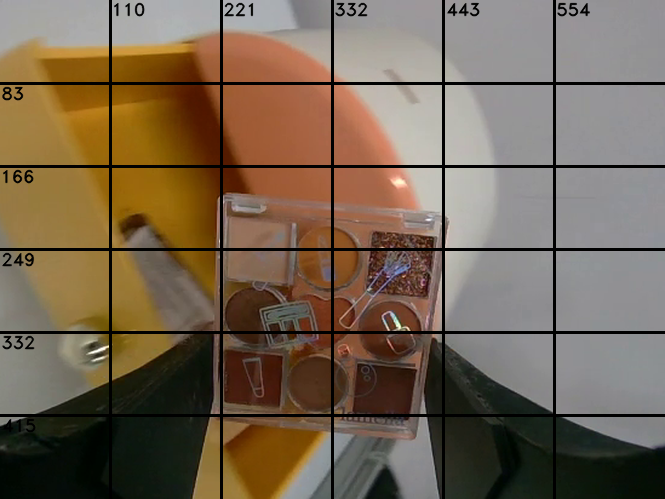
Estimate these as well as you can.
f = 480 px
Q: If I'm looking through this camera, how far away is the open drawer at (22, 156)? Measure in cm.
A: Approximately 18.2 cm.
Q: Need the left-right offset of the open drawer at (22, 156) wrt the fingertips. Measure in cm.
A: Should be 11.7 cm to the left.
